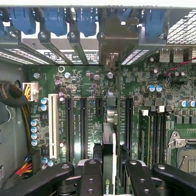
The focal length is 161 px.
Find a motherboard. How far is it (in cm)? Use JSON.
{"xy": [90, 81], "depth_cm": 22.1}
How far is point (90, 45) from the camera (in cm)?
12.4
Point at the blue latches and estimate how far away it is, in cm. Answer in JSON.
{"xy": [55, 20], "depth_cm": 9.5}
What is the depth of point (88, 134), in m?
0.225
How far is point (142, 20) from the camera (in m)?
0.104
